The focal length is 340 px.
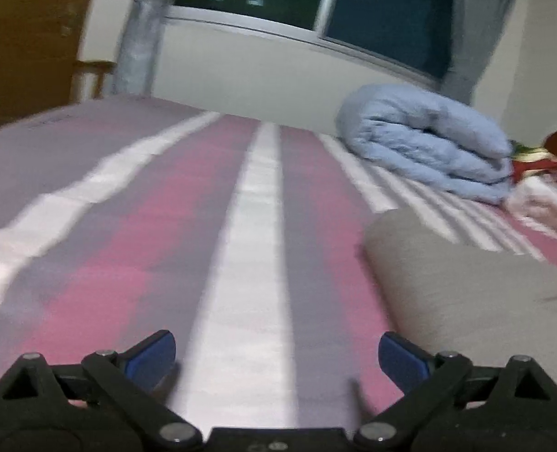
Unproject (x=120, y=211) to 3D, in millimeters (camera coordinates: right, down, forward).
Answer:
(-167, -18, 333)

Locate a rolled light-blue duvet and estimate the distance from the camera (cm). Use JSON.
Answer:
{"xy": [424, 155], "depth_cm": 92.3}

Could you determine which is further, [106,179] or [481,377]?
[106,179]

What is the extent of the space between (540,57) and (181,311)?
2340 millimetres

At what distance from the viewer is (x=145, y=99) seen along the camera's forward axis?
115.7 centimetres

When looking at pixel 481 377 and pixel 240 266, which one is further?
pixel 240 266

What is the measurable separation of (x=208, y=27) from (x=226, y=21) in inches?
3.97

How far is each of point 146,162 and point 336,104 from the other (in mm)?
1488

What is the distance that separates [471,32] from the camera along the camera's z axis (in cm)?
149.7

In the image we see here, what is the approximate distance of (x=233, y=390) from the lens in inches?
6.56

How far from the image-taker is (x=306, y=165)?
689 millimetres

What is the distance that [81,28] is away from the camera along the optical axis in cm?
141.6

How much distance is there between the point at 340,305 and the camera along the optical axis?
267 mm

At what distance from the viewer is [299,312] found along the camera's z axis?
24.7 centimetres

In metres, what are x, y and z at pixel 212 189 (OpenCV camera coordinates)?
(-0.087, -0.049, 0.447)

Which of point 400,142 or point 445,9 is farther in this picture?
point 445,9

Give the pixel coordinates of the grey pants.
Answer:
(482, 283)

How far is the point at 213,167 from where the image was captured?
1.782 ft

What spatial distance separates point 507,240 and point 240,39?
1.57 metres
